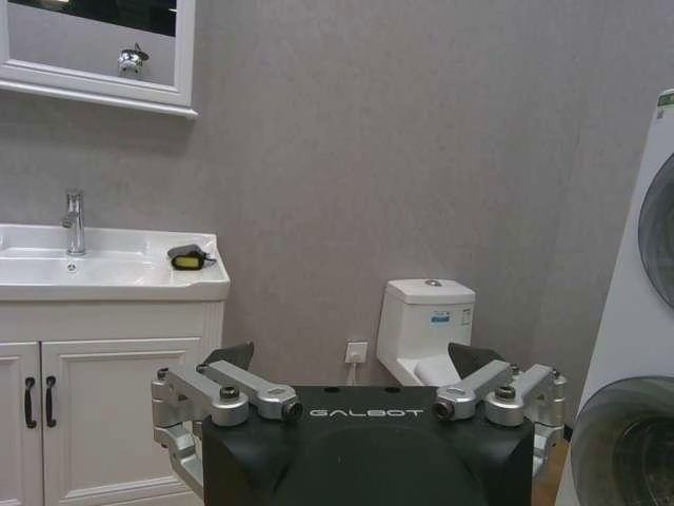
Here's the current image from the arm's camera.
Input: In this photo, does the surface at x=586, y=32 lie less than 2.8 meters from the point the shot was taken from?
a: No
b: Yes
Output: b
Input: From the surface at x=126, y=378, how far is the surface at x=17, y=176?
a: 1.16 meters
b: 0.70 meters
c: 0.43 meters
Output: b
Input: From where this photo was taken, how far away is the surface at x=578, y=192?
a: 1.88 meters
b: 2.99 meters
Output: a
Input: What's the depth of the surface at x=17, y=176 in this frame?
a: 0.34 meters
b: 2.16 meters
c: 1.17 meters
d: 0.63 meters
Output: c
